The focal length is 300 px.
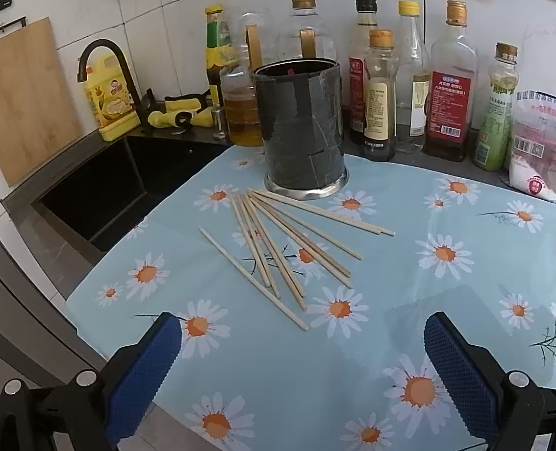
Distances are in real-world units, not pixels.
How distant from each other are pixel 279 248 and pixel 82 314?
0.832ft

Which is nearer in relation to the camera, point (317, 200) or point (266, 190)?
point (317, 200)

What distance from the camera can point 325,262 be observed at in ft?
0.998

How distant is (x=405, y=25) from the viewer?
1.106 feet

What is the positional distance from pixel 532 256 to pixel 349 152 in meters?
0.322

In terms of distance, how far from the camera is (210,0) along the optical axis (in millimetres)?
509

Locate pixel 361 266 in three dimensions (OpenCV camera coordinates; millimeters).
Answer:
(84, 41, 296)

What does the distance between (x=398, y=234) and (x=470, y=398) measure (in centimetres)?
27.1

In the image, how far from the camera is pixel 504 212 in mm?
318

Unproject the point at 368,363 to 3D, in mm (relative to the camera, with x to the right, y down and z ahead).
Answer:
(72, 111, 217)

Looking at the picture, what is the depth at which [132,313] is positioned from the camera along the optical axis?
0.289 meters

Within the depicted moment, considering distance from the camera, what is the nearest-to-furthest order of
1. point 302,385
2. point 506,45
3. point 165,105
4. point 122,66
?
point 302,385 → point 506,45 → point 122,66 → point 165,105

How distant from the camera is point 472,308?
23.3 centimetres

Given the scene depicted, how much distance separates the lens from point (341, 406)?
0.194 m

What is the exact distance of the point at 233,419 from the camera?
197mm

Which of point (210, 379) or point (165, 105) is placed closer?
point (210, 379)

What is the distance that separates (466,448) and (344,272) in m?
0.202

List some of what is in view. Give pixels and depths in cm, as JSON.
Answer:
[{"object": "daisy-print blue tablecloth", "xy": [400, 294], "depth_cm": 26.2}, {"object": "black sink", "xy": [101, 196], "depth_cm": 71.8}, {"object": "dark cylindrical utensil holder", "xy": [302, 128], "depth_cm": 33.4}]
